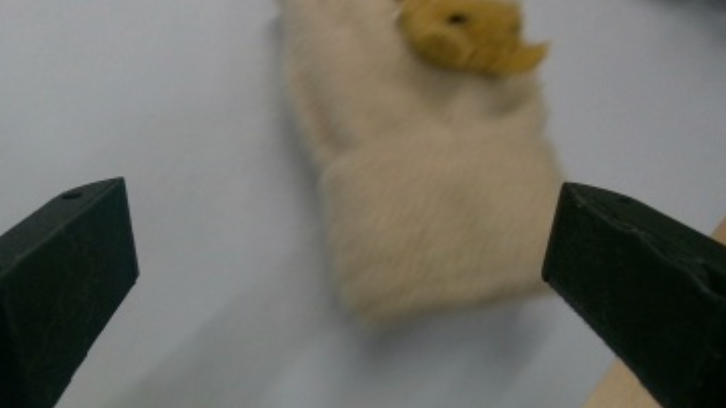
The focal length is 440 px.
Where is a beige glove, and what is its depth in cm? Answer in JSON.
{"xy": [432, 153], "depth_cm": 14.4}
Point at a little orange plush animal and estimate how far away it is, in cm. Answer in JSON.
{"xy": [459, 17], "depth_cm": 15.4}
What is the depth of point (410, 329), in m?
0.151
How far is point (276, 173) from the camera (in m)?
0.172
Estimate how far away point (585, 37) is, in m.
0.226
